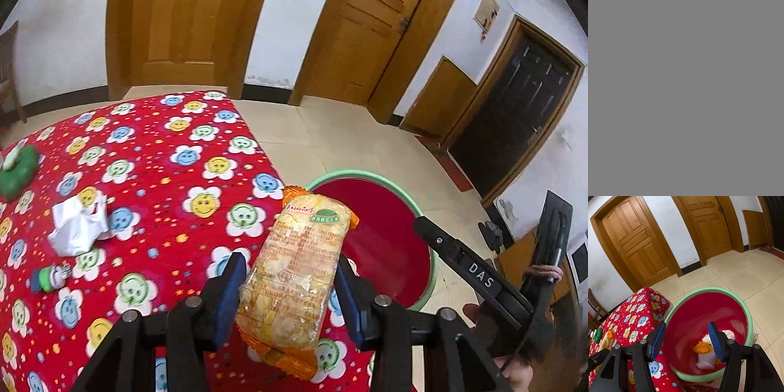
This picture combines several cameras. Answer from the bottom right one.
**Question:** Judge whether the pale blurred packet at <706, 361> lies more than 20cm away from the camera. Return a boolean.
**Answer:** True

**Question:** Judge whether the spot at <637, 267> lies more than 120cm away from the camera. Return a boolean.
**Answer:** True

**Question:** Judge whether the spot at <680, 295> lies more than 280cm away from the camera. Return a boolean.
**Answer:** False

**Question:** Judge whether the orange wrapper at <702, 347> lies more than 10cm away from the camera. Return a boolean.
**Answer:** True

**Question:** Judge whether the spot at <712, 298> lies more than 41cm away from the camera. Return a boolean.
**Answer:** False

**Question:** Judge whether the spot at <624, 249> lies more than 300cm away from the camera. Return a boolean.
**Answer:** False

